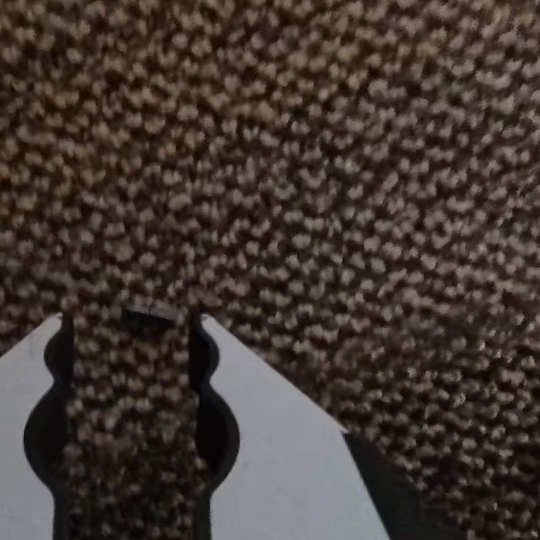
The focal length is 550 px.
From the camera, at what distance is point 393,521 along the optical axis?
0.079 metres

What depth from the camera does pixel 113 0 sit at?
0.551ft

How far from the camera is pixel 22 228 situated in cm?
15.6

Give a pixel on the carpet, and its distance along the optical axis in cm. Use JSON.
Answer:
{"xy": [116, 33], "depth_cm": 16.8}

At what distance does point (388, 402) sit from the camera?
7.45 inches

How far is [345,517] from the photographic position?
78 millimetres

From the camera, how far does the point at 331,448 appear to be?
9.1 cm

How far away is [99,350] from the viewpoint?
16.1cm
